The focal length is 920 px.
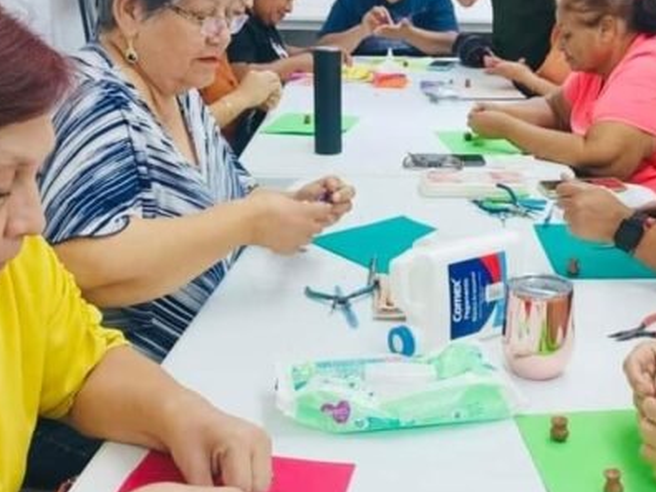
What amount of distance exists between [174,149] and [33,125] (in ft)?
2.39

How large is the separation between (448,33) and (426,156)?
6.99 feet

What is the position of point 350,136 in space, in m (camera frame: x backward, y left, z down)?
(-2.59, -0.06, -0.31)

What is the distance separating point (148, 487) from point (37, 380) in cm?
32

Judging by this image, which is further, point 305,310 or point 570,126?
point 570,126

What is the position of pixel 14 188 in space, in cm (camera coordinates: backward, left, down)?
(-88, 29, -5)

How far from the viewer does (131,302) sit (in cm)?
141

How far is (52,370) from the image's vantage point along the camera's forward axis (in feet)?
3.68

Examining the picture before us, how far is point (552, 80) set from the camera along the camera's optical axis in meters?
3.37

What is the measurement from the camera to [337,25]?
440 centimetres

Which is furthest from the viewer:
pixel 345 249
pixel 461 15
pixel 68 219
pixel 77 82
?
pixel 461 15

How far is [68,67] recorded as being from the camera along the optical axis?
36.5 inches

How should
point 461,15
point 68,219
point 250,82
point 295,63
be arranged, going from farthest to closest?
1. point 461,15
2. point 295,63
3. point 250,82
4. point 68,219

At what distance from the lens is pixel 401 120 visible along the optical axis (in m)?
2.82

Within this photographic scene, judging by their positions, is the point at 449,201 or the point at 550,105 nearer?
the point at 449,201

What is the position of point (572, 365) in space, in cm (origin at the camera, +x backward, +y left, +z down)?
(-123, -33, 16)

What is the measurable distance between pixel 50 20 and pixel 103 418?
258 centimetres

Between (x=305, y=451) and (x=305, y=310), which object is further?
(x=305, y=310)

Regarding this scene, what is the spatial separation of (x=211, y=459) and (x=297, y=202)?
0.65 metres

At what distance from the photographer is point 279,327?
1369mm

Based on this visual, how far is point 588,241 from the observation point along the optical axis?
1.68 m

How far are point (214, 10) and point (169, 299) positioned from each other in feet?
1.62

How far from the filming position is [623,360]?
1226 millimetres
